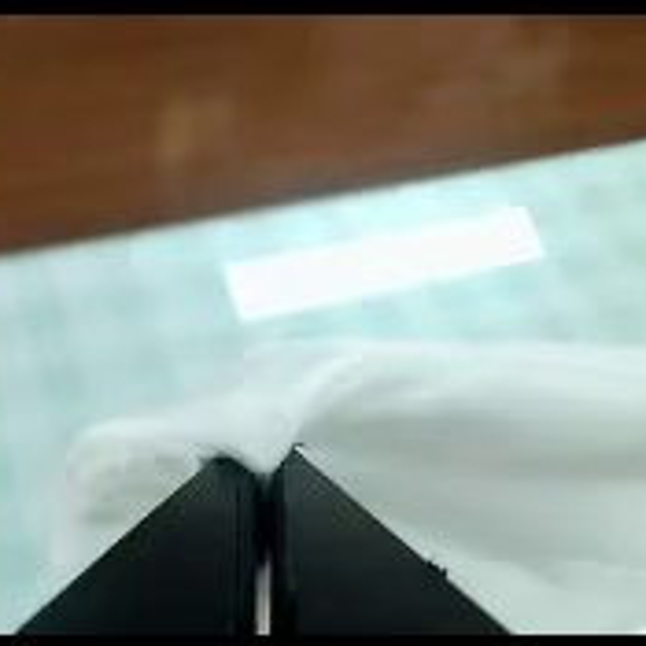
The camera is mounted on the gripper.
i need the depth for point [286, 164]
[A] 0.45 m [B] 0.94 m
[B] 0.94 m

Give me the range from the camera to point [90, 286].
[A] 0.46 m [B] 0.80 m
[B] 0.80 m

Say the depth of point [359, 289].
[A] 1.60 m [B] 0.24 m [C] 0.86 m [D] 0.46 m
[C] 0.86 m

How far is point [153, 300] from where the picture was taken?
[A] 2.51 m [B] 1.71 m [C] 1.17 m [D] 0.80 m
[D] 0.80 m

